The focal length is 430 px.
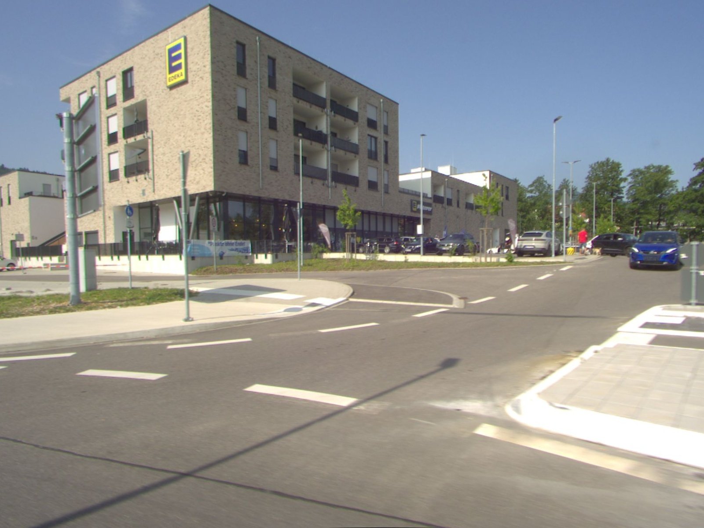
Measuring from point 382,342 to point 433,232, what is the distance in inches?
1949

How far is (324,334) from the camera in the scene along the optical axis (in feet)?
29.2

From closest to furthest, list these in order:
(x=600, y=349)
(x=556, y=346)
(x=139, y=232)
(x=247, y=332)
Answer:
(x=600, y=349), (x=556, y=346), (x=247, y=332), (x=139, y=232)

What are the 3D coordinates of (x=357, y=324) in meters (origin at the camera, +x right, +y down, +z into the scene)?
(0.15, 1.35, 10.05)

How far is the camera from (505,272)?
794 inches

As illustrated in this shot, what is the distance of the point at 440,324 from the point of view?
968cm

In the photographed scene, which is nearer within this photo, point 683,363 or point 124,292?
point 683,363

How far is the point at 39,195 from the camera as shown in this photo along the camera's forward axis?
2098 inches

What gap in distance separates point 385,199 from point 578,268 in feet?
95.4

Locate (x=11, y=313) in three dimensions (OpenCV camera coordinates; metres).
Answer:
(-9.03, 1.27, 12.10)

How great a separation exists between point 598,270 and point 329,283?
12.0 m

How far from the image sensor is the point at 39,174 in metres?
56.0

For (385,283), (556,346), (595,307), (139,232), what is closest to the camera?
(556,346)

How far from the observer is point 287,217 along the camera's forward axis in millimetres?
33371

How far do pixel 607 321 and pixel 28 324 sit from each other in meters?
12.9

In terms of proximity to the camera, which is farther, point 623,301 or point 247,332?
point 623,301

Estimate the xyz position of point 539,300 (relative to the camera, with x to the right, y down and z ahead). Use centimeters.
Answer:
(581, 108, 1299)

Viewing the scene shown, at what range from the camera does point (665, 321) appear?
28.8 feet

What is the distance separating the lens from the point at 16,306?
42.6ft

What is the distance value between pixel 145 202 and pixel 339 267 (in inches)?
956

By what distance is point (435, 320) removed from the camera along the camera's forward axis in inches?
402

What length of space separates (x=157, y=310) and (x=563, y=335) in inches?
400
